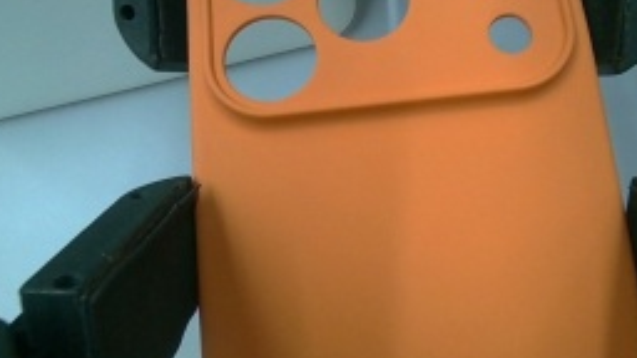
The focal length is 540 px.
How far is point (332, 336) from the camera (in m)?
0.082
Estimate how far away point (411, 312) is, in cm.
8.2
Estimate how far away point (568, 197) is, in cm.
8.5
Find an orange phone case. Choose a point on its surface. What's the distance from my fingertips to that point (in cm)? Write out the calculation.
Where the fingertips would meet: at (397, 212), depth ≈ 11.4 cm
Orange phone case: at (426, 331), depth ≈ 8.2 cm
Forward = object depth - fingertip depth = 8.2 - 11.4 = -3.2 cm
Right of the fingertips ≈ 0.2 cm
Down from the fingertips ≈ 1.6 cm
Total distance = sqrt(forward^2 + right^2 + down^2) = sqrt((-3.2)^2 + 0.2^2 + 1.6^2) = 3.6 cm
